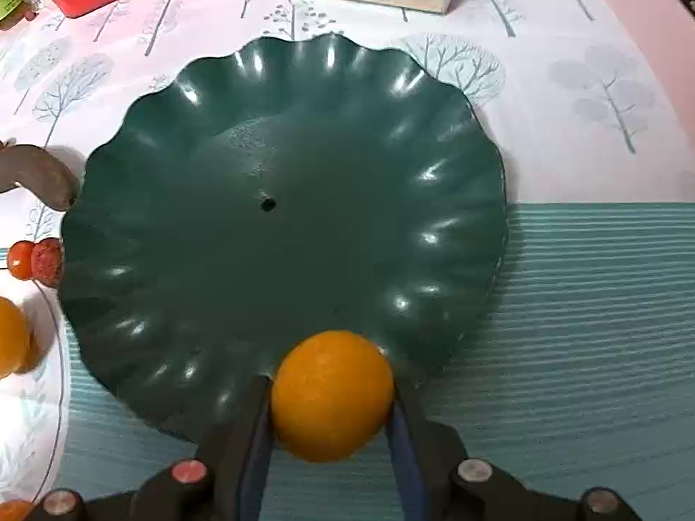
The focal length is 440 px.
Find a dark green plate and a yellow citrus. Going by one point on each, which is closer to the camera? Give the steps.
Dark green plate: at (289, 194), depth: about 22.8 cm
Yellow citrus: at (333, 390), depth: about 10.0 cm
Comparison: 10.0 < 22.8
Answer: yellow citrus
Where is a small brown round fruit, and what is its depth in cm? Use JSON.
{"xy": [47, 261], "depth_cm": 22.4}
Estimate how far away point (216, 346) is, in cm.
20.4
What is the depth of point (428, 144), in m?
0.221
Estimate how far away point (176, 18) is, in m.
0.342
